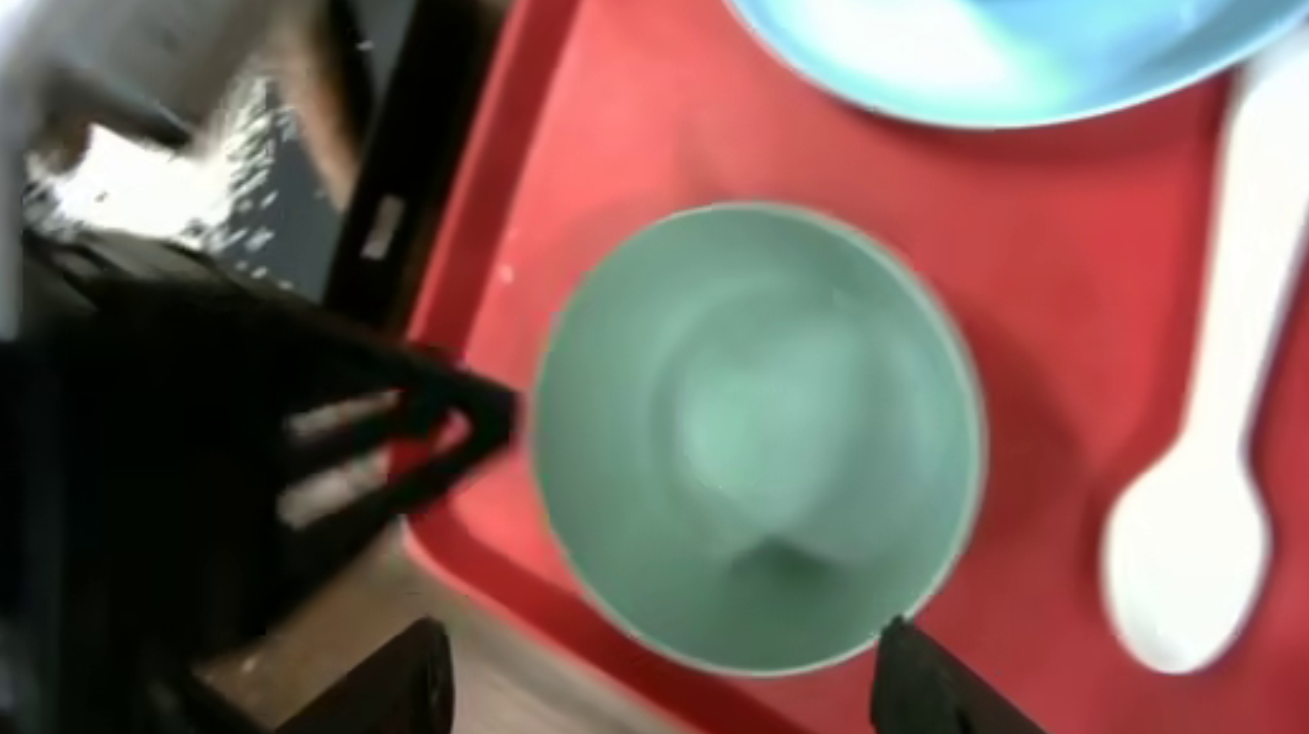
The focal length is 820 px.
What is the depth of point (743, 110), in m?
0.26
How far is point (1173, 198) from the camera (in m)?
0.21
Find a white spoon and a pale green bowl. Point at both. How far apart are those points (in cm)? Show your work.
White spoon: at (1216, 449), depth ≈ 19.7 cm
Pale green bowl: at (763, 426), depth ≈ 25.0 cm
Offset in the image plane ≈ 10.4 cm
Depth offset = 25.0 - 19.7 = 5.3 cm
Total distance = √(offset in the image plane² + depth offset²) = √(10.4² + 5.3²) = 11.7 cm
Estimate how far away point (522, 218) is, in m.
0.29
